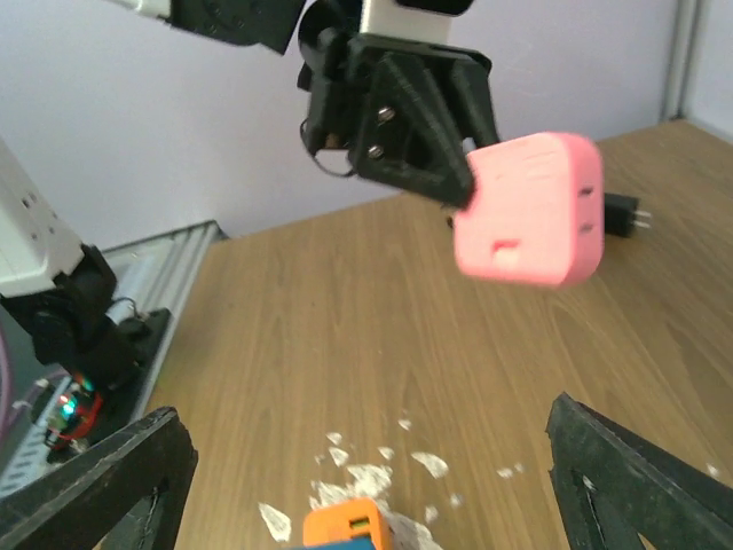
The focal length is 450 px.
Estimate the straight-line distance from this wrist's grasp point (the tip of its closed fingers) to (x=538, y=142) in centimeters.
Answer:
12.4

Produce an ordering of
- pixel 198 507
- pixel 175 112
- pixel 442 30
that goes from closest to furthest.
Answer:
pixel 442 30 → pixel 198 507 → pixel 175 112

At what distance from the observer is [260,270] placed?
591mm

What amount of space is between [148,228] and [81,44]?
0.276 m

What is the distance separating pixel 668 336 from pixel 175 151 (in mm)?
652

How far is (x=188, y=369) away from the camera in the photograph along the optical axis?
1.555ft

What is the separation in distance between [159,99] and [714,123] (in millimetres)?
752

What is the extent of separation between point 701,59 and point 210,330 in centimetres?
72.2

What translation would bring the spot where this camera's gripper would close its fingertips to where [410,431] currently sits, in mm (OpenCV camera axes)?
(33, 88, 255)

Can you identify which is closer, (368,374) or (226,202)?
(368,374)

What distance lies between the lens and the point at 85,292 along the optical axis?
1.323ft

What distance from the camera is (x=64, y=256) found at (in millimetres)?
391

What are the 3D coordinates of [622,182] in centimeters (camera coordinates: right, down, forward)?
(30.5, -11.3, 53.3)

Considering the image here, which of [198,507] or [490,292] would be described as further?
[490,292]

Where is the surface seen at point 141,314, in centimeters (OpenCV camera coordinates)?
(-28.6, 4.7, 56.1)

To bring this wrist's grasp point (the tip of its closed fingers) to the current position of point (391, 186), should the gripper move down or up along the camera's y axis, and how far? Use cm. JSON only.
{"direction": "up", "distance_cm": 8.0}

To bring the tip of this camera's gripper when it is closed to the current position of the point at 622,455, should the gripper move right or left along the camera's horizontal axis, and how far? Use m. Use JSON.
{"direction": "right", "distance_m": 0.039}

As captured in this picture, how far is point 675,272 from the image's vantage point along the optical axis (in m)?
0.405

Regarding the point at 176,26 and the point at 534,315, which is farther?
the point at 534,315

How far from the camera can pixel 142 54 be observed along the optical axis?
1.900ft

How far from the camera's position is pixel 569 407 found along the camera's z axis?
0.088m

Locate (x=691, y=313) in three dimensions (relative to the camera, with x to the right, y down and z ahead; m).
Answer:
(0.268, 0.030, 0.367)

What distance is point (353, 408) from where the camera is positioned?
1.251ft

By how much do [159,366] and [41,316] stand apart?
0.135 metres

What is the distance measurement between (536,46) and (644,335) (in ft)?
1.409

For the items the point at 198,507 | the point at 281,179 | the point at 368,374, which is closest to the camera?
the point at 198,507

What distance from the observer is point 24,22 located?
552mm
